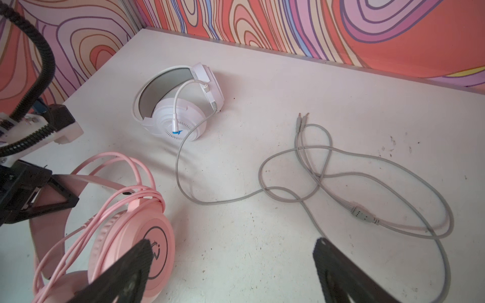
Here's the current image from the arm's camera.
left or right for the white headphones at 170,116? left
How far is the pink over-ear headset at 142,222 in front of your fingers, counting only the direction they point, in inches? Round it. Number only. 3
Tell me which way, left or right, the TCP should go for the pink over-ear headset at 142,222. left
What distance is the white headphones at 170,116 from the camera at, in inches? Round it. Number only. 12
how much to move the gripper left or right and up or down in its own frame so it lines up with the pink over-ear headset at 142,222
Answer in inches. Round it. 4 to the left and 3 down
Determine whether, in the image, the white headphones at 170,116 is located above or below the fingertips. above
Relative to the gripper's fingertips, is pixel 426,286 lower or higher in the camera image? lower
